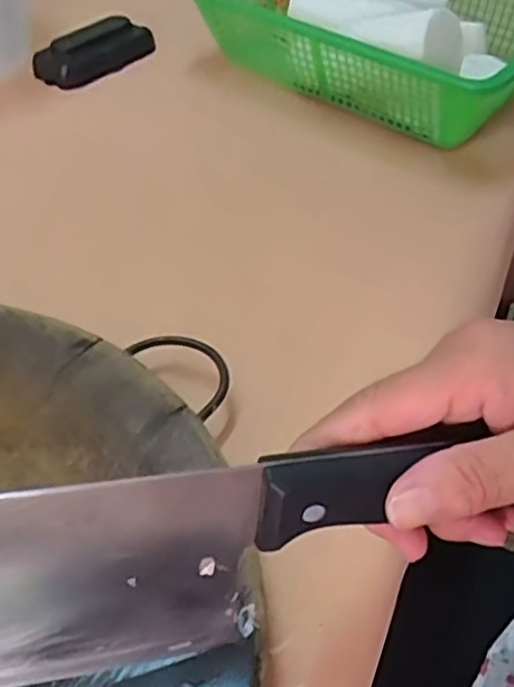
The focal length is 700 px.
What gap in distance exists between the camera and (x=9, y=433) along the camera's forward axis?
0.313m

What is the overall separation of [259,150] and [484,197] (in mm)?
193

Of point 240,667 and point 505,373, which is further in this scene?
point 240,667

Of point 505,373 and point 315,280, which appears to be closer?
point 505,373

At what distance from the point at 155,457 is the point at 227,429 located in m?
0.064

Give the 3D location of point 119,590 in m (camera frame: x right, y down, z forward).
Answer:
(-0.041, 0.074, 0.214)

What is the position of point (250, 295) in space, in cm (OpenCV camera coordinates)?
(-0.6, -4.6, 68.1)

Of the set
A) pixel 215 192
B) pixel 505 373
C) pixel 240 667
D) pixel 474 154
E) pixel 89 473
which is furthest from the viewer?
pixel 215 192

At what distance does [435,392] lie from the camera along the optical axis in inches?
8.13

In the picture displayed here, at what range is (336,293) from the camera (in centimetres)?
66.9

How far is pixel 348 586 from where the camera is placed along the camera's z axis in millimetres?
289

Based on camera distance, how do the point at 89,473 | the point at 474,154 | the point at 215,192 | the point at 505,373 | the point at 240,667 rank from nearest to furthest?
the point at 505,373
the point at 240,667
the point at 89,473
the point at 474,154
the point at 215,192

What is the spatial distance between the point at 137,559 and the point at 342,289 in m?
0.482

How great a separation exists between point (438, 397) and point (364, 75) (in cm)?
39.4

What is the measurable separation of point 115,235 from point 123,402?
1.191ft

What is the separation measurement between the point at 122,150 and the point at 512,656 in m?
0.508

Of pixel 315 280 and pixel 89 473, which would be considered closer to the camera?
pixel 89 473

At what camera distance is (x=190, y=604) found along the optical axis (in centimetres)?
22.5

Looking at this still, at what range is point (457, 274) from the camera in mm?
620

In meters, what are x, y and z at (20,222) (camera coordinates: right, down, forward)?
(-0.205, -0.105, 0.641)

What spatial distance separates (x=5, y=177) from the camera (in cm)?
62.7

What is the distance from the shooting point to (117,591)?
0.701 feet

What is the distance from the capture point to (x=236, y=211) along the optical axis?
63.6cm
